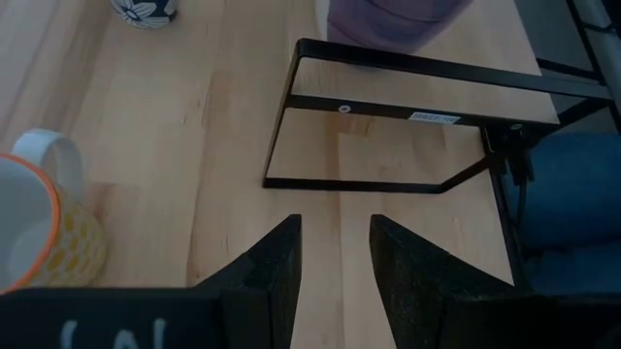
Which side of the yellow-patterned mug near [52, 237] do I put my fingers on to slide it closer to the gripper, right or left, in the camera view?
left
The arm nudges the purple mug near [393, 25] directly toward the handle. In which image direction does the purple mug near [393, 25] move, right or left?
left
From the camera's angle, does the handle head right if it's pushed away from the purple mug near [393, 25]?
no
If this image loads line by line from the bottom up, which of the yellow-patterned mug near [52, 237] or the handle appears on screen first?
the yellow-patterned mug
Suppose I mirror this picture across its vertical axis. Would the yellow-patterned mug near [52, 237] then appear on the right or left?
right
